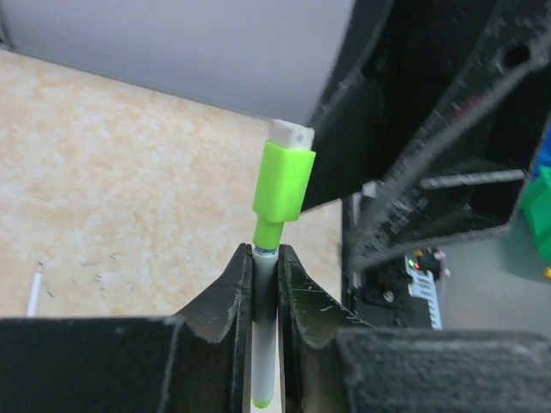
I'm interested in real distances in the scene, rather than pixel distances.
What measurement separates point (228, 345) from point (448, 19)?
0.473 feet

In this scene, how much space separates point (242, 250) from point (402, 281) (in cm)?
46.2

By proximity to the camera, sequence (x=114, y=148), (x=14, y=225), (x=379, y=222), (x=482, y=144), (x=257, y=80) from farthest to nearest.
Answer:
(x=257, y=80), (x=114, y=148), (x=14, y=225), (x=482, y=144), (x=379, y=222)

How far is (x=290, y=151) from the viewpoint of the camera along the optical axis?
0.106 m

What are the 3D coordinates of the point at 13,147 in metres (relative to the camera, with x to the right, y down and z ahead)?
(-0.392, -0.088, 0.541)

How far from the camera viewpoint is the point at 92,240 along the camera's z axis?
48.2 cm

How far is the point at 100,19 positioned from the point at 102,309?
54.7 cm

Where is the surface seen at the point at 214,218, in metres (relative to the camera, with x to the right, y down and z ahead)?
(-0.090, 0.019, 0.550)

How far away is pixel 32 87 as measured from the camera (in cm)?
62.6

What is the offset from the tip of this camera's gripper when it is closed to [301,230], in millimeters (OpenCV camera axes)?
(44, 17, 427)

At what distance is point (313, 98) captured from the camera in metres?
0.753

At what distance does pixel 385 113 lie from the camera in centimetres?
16.5

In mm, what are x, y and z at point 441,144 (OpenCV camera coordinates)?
(50, -18, 113)

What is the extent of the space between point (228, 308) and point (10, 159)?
58.6 centimetres

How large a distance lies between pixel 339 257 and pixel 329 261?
0.64 inches

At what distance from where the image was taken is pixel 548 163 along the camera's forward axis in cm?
76.0

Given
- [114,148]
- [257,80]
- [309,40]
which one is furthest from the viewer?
[257,80]

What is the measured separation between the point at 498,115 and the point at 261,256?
0.099m

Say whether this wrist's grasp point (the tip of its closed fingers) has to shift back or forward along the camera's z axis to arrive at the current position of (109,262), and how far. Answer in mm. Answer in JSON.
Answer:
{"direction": "forward", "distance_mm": 319}

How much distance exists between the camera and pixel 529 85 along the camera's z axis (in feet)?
0.414

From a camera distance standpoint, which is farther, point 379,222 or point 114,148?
point 114,148

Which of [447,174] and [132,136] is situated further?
[132,136]

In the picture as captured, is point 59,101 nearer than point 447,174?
No

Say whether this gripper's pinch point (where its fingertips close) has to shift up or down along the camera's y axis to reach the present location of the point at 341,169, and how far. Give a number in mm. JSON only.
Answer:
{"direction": "up", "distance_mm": 35}

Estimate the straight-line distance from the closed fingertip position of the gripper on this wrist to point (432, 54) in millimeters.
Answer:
104

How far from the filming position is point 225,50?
69.9 centimetres

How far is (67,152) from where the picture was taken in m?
0.559
